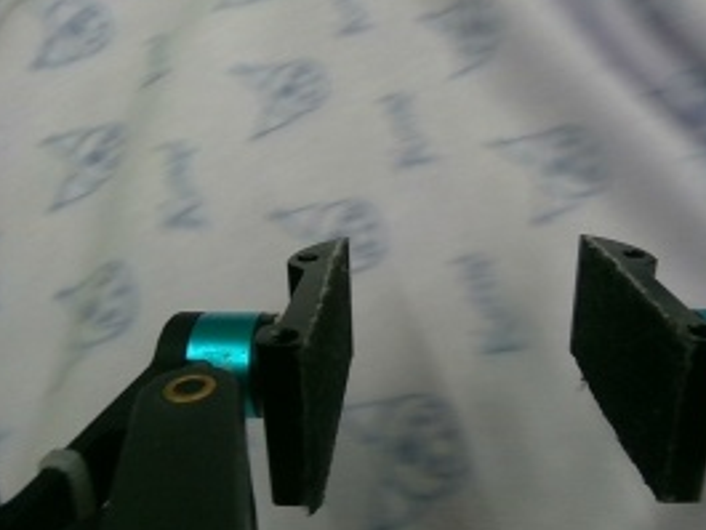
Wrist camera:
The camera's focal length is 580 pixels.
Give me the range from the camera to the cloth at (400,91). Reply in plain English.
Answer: Maybe 170 millimeters.
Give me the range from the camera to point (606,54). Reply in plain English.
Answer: Maybe 163 millimeters.
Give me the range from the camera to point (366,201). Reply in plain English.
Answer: Maybe 154 millimeters.
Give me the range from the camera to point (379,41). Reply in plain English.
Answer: Maybe 180 millimeters.
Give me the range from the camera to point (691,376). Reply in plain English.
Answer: Maybe 67 millimeters.
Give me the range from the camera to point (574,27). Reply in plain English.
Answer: Maybe 170 millimeters.
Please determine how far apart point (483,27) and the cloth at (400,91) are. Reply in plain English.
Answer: Approximately 35 millimeters.
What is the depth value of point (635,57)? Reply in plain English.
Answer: I'd say 160 millimeters.
